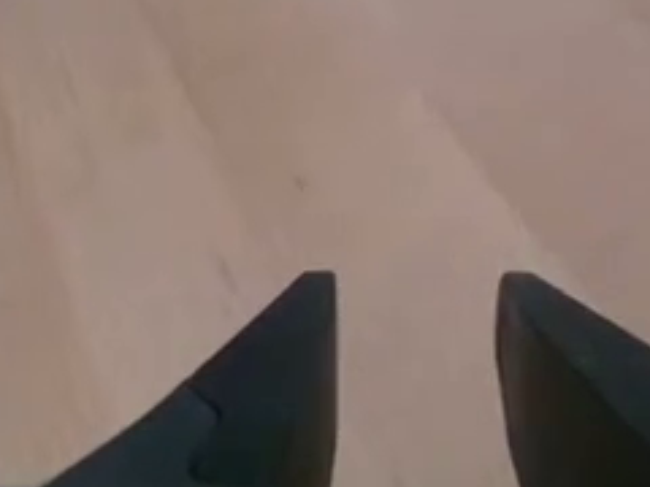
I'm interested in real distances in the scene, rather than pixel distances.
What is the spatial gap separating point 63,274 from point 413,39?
0.322 feet

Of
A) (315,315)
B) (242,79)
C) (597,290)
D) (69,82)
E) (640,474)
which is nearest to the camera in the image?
(640,474)

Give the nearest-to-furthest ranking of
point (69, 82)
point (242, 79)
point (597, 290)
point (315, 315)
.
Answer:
point (315, 315) < point (597, 290) < point (242, 79) < point (69, 82)

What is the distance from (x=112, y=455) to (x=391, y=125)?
0.451ft

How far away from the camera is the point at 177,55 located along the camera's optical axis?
8.93 inches

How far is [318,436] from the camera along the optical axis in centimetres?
8.7

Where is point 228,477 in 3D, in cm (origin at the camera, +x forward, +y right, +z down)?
(6.3, -0.7, 1.6)

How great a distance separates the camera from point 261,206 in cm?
19.7

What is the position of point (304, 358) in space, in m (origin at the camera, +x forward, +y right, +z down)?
(0.083, -0.002, 0.010)

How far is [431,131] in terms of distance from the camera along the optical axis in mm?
189

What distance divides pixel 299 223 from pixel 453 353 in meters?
0.046

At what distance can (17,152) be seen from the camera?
0.233 m

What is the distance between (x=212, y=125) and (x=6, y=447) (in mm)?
85

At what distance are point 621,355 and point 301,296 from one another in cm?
3.5

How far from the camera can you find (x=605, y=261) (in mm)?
163

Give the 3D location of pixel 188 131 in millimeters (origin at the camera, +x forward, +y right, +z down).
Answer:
(215, -33, -28)

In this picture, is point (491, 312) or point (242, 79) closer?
point (491, 312)

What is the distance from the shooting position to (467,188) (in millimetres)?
180

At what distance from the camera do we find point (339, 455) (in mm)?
166

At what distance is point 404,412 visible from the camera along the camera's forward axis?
0.165 m

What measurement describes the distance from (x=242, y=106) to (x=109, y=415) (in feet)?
0.251

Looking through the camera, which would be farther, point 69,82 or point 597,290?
point 69,82

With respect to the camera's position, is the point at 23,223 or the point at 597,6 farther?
the point at 23,223
